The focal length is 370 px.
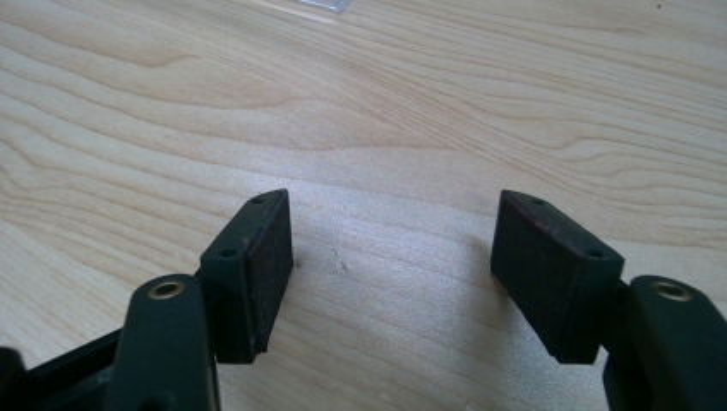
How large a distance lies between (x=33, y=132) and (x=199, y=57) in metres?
0.07

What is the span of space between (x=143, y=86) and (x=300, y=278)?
0.335 feet

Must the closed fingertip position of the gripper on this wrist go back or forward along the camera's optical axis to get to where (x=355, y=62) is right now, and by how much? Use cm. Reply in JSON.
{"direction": "forward", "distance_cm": 3.8}

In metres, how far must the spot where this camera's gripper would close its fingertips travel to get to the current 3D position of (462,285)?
0.03

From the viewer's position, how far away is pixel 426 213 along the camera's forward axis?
0.390ft

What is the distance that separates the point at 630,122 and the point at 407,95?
0.271ft

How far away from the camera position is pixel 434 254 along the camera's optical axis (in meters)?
0.11

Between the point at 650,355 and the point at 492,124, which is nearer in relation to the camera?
the point at 650,355

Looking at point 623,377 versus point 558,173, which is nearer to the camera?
point 623,377

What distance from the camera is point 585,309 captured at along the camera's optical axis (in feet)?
0.22

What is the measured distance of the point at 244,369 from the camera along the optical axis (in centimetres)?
9.7

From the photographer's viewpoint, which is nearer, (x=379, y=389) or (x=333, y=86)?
(x=379, y=389)

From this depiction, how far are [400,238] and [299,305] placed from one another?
3.6 cm

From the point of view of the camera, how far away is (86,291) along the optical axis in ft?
0.35

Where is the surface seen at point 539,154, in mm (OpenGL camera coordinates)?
(62, 18, -130)

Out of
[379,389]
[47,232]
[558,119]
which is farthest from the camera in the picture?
[558,119]

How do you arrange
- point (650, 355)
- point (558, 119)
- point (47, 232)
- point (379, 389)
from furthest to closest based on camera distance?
point (558, 119), point (47, 232), point (379, 389), point (650, 355)

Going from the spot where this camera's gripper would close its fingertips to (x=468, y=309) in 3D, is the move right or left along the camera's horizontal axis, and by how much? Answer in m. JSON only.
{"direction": "right", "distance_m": 0.021}

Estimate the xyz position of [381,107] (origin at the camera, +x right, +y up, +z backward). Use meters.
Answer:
(0.007, 0.037, -0.140)

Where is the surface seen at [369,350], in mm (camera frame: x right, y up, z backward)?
(2, -39, -99)

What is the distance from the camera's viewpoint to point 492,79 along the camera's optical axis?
146 millimetres

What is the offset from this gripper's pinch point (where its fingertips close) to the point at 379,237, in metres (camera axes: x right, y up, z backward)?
(-0.004, -0.003, -0.003)

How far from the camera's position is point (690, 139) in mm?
133

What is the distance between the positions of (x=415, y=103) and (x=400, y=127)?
0.01 metres

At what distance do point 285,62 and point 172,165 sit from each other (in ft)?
0.20

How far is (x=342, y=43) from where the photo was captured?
0.16 m

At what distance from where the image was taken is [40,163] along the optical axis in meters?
0.13
